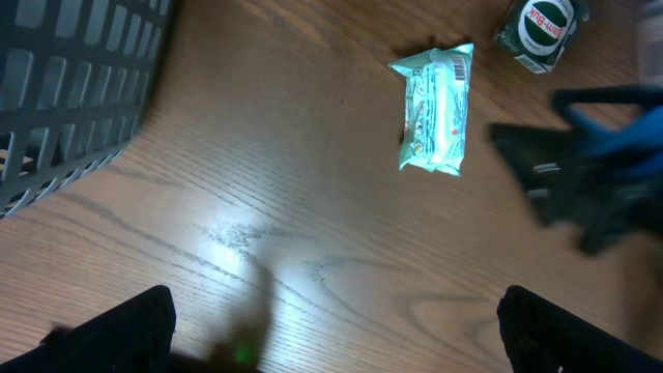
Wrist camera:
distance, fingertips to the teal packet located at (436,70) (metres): 0.26
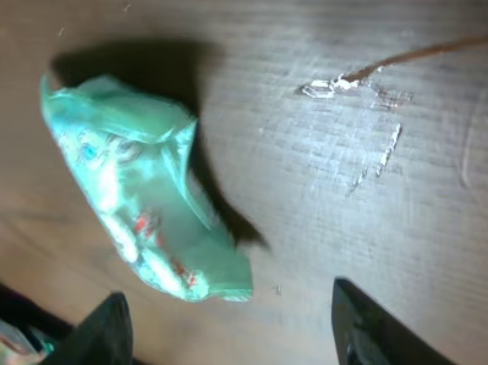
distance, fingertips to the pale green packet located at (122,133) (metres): 0.07
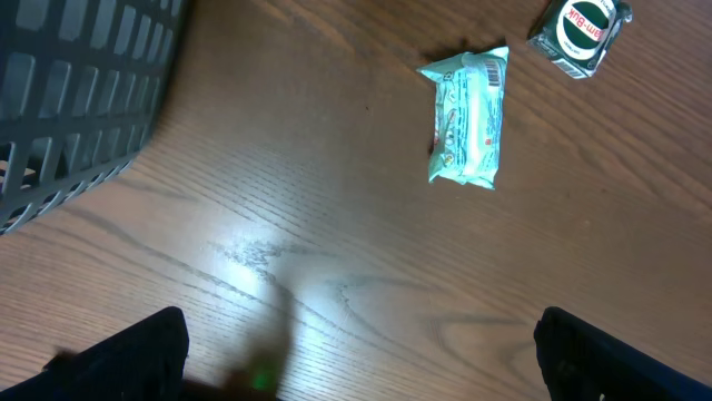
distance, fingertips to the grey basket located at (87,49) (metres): 0.18
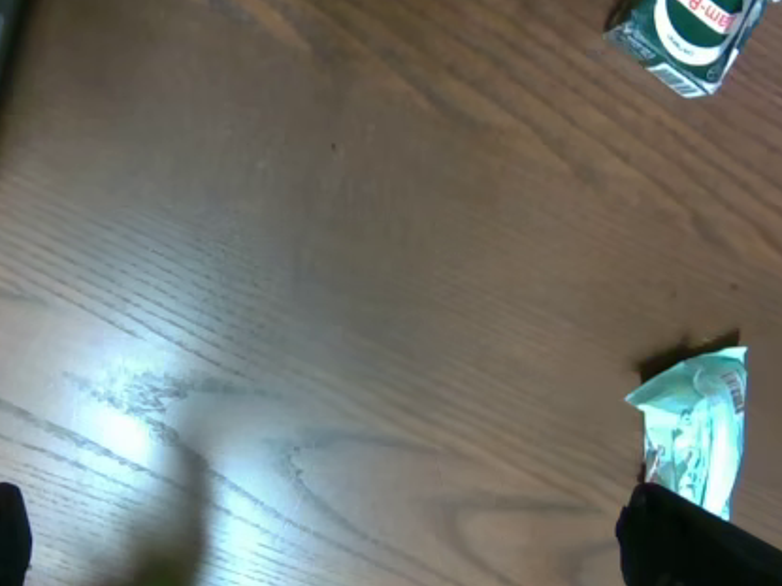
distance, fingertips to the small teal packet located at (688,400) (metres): 0.37
